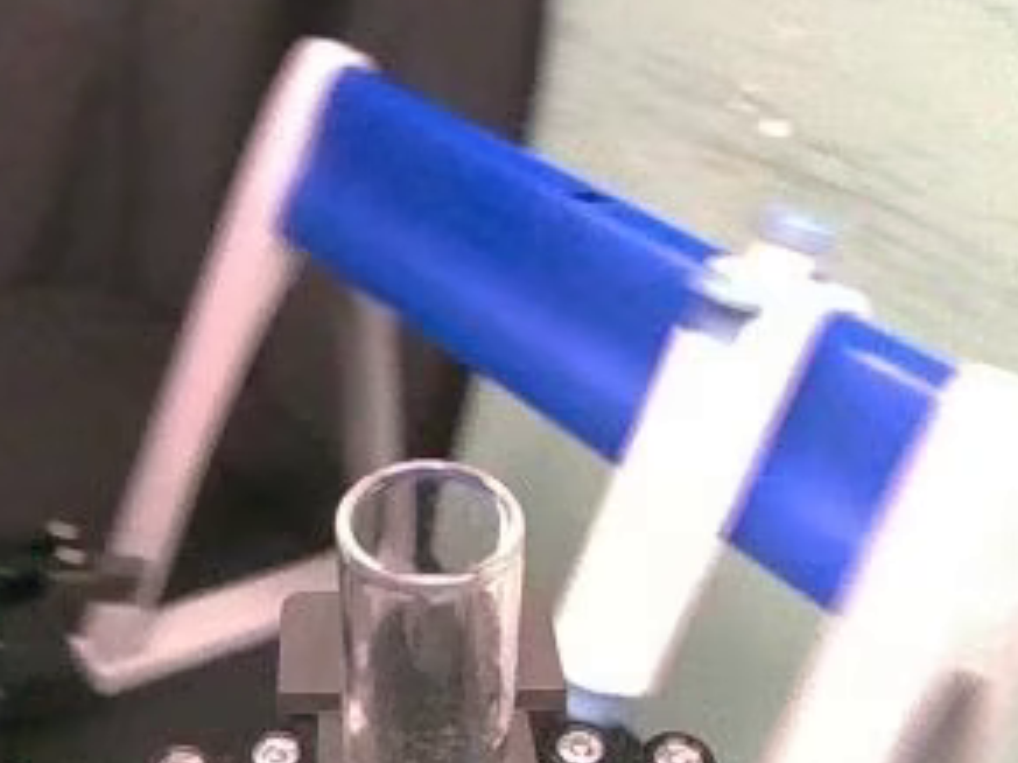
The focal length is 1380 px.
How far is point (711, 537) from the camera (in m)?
0.366
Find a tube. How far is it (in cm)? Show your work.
Position in the image: (425, 530)
Endpoints: (344, 689), (512, 689)
Span in the image = 512 - 344 = 168 px
Actual span: about 1.6 cm
Distance from the camera = focal length * actual span / span in the image = 1380 * 1.6 / 168 = 13.1 cm
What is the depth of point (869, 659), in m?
0.333
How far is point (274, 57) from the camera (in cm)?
91.5
